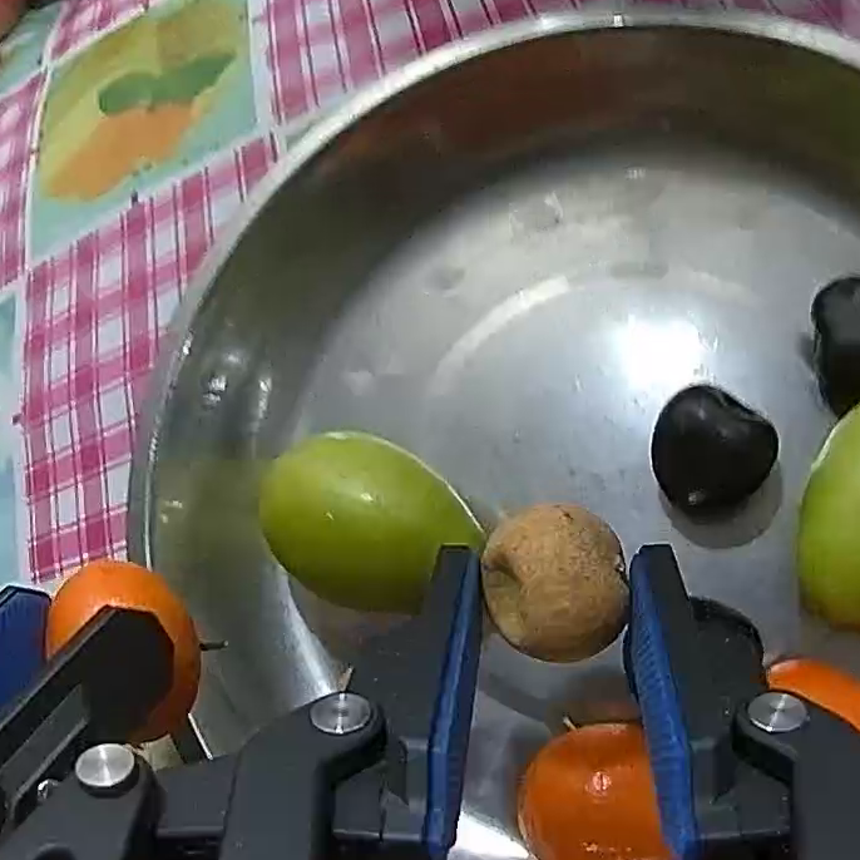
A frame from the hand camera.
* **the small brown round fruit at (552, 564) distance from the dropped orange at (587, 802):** 5.6 cm
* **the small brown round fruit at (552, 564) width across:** 2.2 cm
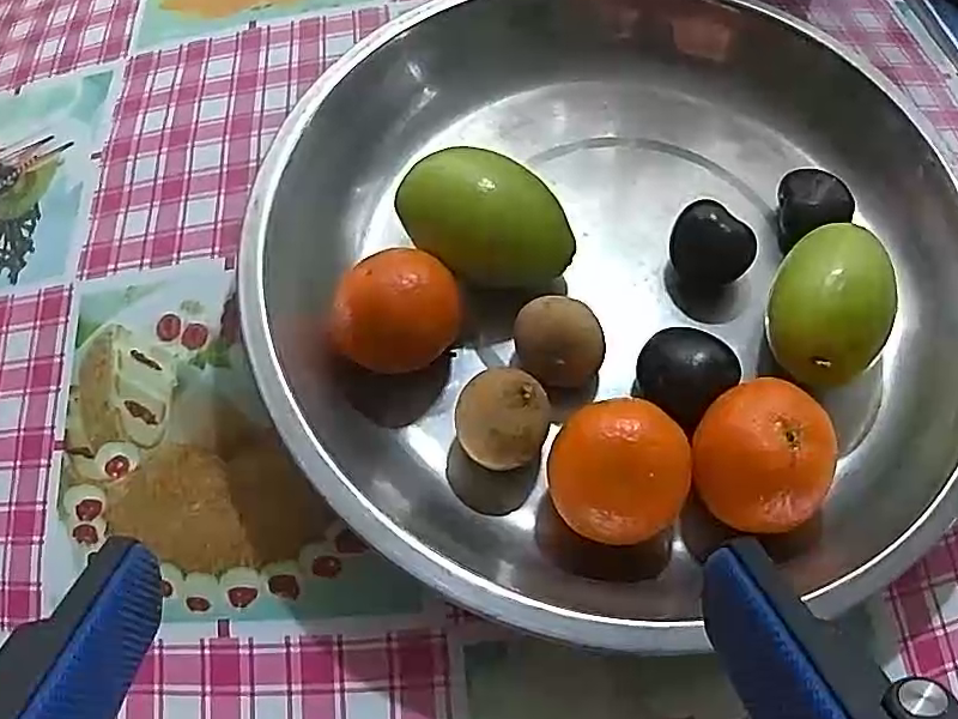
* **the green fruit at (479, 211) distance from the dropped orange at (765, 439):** 9.9 cm
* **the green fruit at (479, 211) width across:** 3.6 cm
